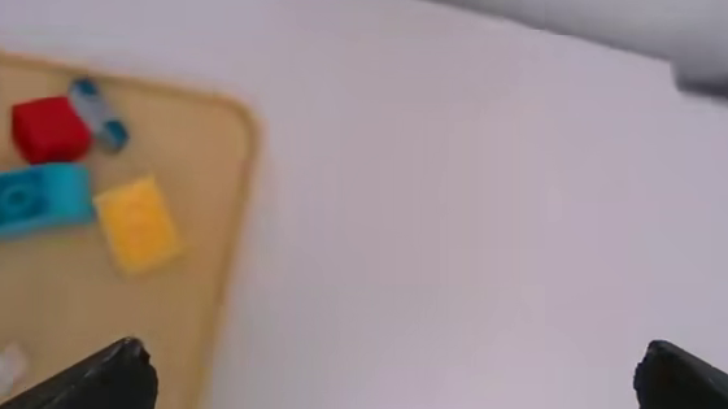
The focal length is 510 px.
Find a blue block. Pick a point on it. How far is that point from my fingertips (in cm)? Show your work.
Where the fingertips would meet: pixel (392, 369), depth ≈ 9.5 cm
Blue block: pixel (27, 200), depth ≈ 27.2 cm
Ahead = object depth − fingertip depth = 27.2 − 9.5 = 17.7 cm
Right of the fingertips ≈ -19.7 cm
Down from the fingertips ≈ -2.6 cm
Distance = √(ahead² + right² + down²) = √(17.7² + (-19.7)² + (-2.6)²) = 26.6 cm
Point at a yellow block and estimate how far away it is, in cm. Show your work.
Position in the image: (139, 223)
Edge pixels: (122, 185), (156, 268)
Size in the image = √((156 − 122)² + (268 − 185)²) = 90 px
True size ≈ 5.2 cm
Depth = focal length × true size / size in the image = 510 × 5.2 / 90 = 29.5 cm
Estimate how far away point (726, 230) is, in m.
0.385
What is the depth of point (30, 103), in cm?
28.3
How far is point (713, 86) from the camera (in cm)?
43.6
